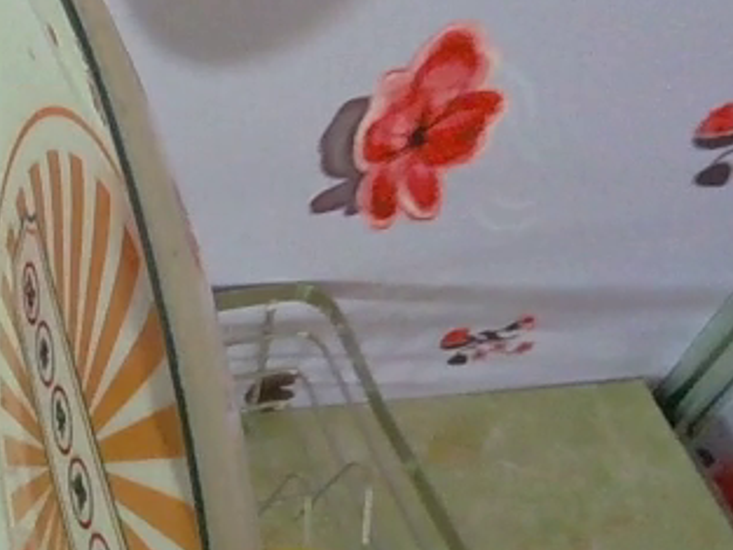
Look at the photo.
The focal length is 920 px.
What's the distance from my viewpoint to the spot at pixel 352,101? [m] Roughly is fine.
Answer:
0.42 metres
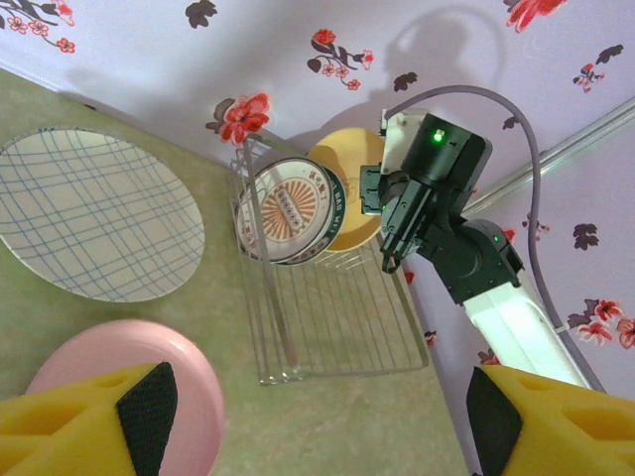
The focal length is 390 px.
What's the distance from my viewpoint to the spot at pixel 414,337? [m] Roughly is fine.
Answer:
0.87 metres
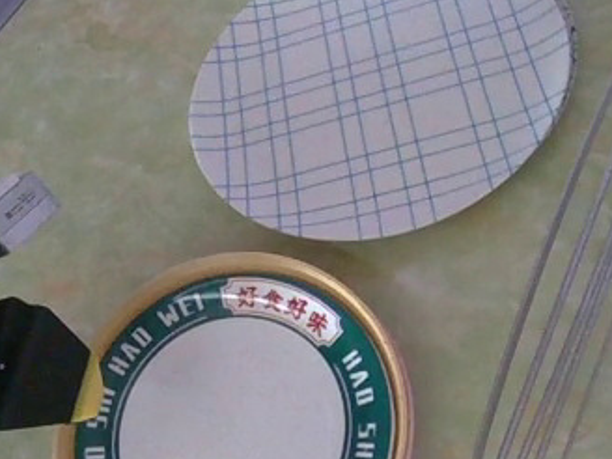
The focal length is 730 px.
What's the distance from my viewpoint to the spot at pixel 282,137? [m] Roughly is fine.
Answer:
0.50 metres
